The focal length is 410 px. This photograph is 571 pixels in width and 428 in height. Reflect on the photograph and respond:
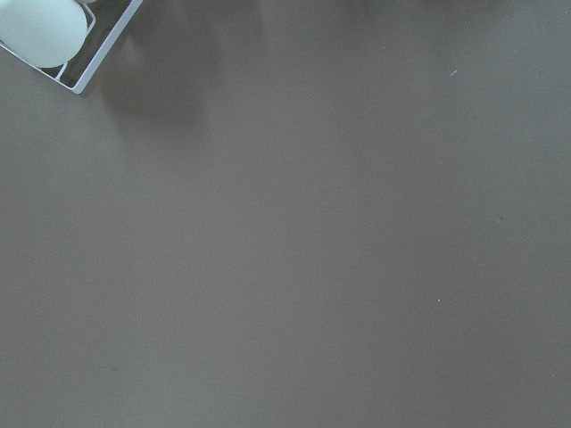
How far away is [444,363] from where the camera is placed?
0.428 metres

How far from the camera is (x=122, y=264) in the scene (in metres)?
0.457

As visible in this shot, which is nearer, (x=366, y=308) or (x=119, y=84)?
(x=366, y=308)

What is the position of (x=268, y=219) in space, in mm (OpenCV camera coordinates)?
(-18, 4, 453)

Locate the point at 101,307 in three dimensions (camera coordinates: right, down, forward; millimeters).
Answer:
(-202, 99, 453)

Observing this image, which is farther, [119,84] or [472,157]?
[119,84]

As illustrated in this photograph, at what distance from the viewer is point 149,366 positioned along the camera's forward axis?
1.457ft

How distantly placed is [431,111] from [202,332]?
0.345m

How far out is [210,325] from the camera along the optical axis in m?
0.445

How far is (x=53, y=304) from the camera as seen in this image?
45.6 centimetres

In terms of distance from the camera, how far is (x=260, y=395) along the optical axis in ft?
1.428

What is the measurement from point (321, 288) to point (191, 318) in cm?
14.4

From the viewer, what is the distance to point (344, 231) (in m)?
0.447

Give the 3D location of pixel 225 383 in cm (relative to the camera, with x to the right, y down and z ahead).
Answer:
(-6.4, 17.7, 43.8)

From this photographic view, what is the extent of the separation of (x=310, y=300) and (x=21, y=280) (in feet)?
1.055

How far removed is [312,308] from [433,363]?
0.136 metres

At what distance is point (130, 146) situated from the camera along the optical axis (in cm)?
46.9

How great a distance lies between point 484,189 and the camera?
0.443 metres

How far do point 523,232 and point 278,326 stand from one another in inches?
10.89

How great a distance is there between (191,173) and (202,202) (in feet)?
0.116
